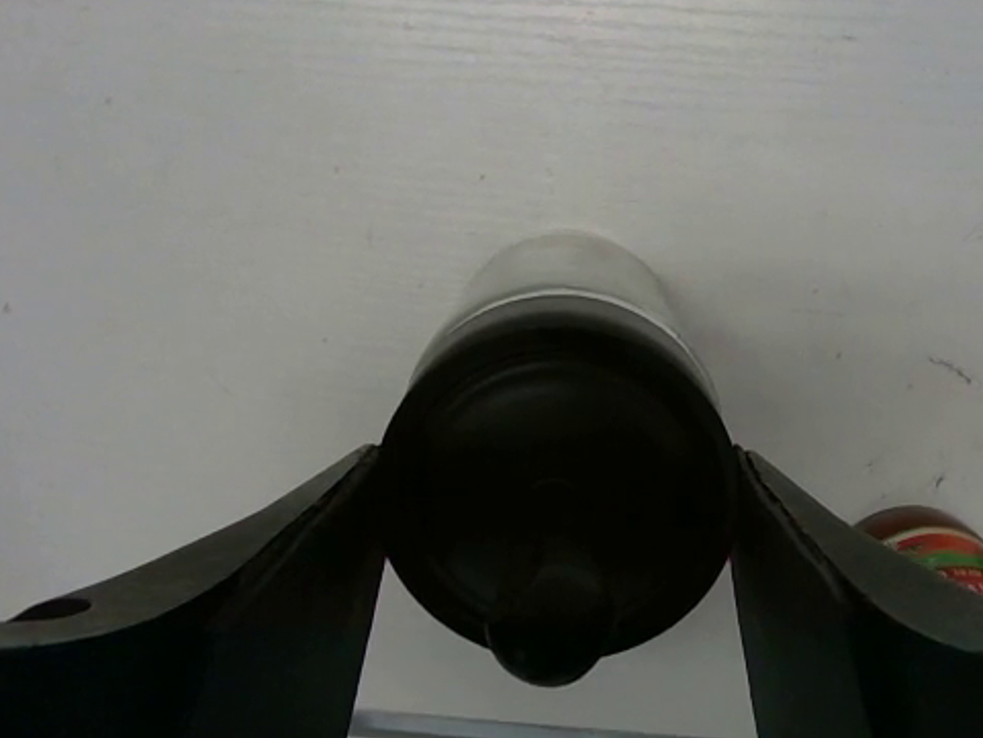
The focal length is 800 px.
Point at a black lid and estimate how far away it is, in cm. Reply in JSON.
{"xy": [560, 467], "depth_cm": 12.4}
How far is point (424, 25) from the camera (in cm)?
21.2
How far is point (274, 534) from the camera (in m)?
0.098
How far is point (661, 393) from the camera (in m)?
0.126
